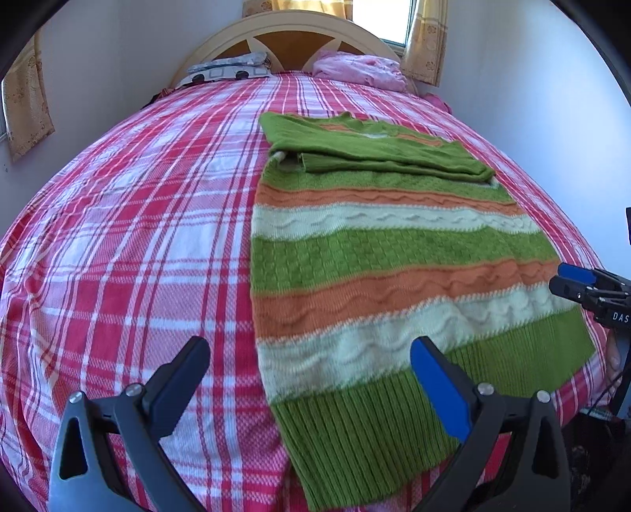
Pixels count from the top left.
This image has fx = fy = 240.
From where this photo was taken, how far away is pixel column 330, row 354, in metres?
0.127 metres
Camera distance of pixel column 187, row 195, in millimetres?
224 millimetres
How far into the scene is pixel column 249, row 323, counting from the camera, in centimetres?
14.2 centimetres
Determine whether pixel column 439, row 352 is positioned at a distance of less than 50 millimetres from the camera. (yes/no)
no
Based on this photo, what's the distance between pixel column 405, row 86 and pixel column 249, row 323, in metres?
1.510 metres
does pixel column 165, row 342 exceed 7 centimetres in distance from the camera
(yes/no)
yes
